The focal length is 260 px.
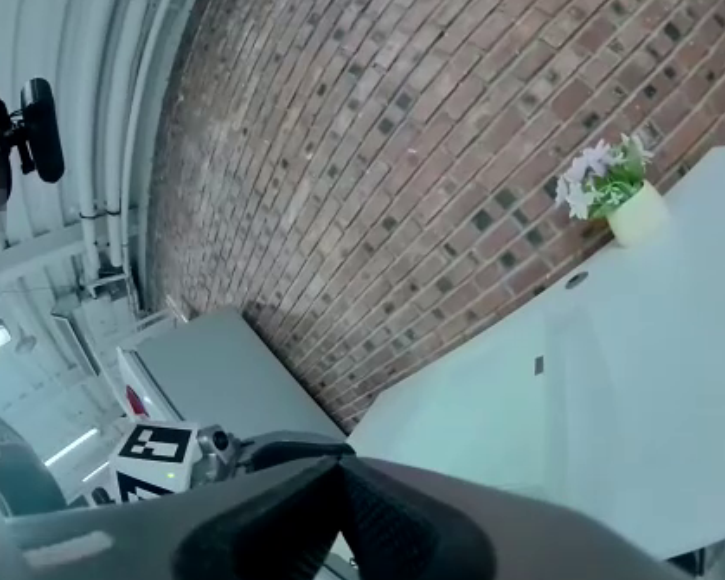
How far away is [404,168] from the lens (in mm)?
691

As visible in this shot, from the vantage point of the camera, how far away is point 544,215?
0.568 meters

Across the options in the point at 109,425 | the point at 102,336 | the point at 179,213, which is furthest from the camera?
the point at 109,425

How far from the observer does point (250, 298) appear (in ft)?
3.920

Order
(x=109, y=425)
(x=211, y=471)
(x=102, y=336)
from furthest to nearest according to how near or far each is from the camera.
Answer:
(x=109, y=425), (x=102, y=336), (x=211, y=471)

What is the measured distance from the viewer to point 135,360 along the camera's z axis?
73.2cm

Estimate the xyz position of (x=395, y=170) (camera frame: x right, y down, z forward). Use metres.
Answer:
(0.093, -0.329, 0.703)

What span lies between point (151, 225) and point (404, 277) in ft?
5.880

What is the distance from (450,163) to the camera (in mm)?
634

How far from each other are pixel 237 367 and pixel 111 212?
52.25 inches

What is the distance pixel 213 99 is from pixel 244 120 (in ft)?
0.795

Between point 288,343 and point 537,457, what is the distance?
1097 mm

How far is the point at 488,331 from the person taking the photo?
69.2 centimetres

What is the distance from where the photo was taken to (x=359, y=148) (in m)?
0.726

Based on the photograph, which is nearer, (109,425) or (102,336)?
(102,336)

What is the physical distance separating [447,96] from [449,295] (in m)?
0.522

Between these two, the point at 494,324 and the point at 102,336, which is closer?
the point at 494,324

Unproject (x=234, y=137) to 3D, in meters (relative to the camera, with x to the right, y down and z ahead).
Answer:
(-0.490, -0.624, 0.914)

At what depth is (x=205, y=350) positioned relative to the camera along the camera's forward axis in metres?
0.941

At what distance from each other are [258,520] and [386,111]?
2.698 feet

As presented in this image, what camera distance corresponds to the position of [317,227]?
0.881 metres

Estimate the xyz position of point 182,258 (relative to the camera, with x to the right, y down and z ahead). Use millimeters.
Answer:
(-1101, -223, 1406)
